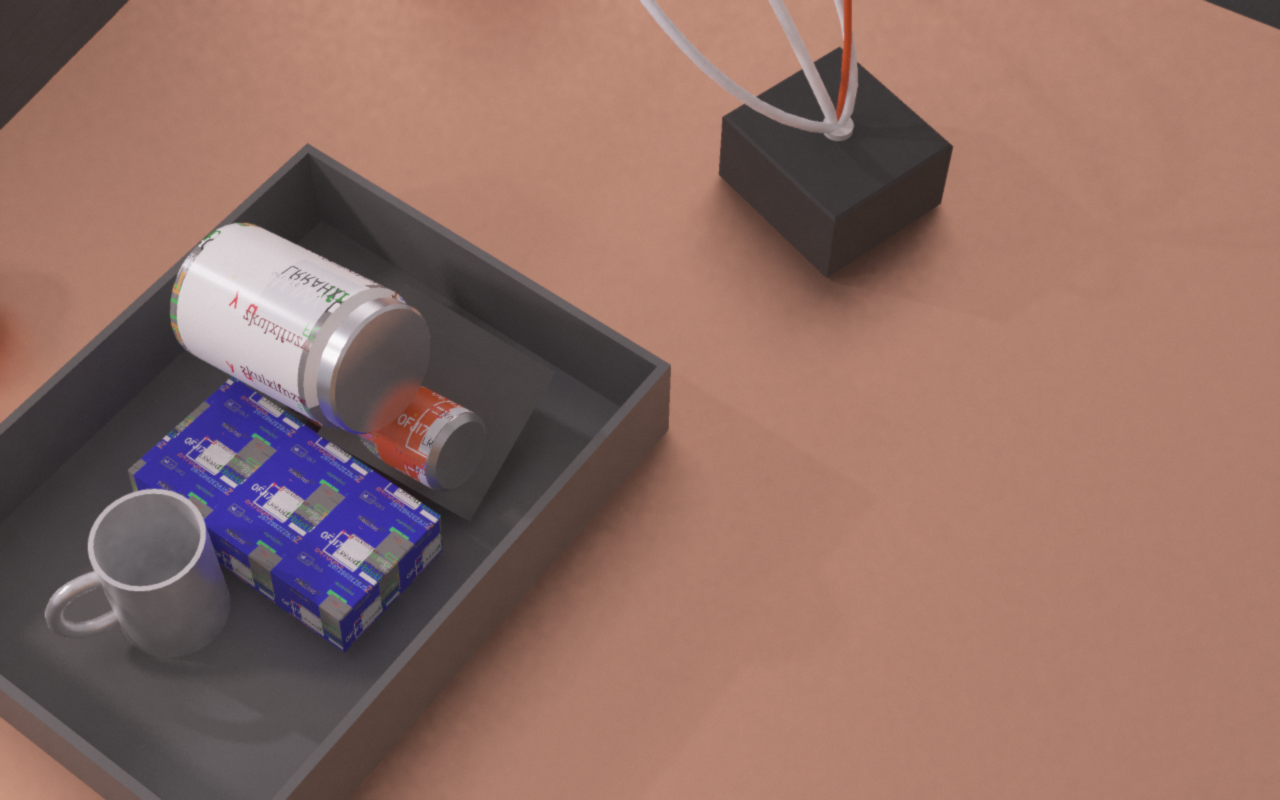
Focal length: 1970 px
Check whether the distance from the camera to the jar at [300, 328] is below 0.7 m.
no
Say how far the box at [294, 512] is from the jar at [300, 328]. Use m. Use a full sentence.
In the real scene, the box at [294, 512] and the jar at [300, 328] are separated by 0.12 m, point to point.
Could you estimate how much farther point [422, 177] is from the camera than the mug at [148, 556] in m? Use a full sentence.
From the viewpoint, point [422, 177] is farther than the mug at [148, 556] by approximately 0.19 m.
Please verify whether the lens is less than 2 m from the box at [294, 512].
yes
